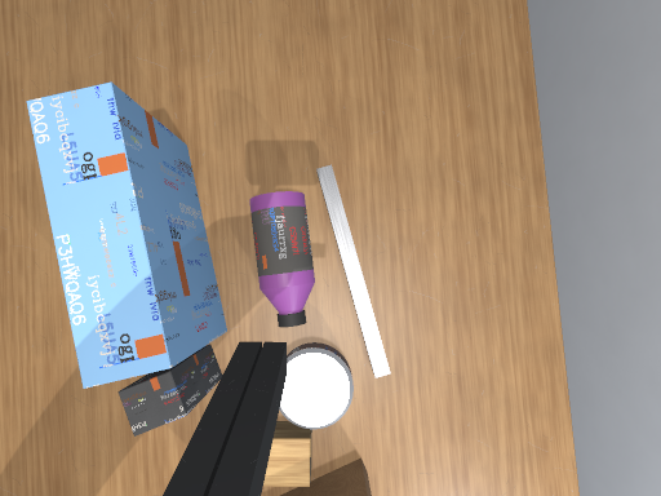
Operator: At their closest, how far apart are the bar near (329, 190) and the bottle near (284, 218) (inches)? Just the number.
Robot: 0.9
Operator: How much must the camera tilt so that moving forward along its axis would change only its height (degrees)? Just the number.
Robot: 3
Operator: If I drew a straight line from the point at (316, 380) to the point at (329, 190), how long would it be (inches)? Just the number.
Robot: 8.1
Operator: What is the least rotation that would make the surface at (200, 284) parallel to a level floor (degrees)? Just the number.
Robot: 90
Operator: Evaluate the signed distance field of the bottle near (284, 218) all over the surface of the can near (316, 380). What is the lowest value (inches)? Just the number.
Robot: 1.1
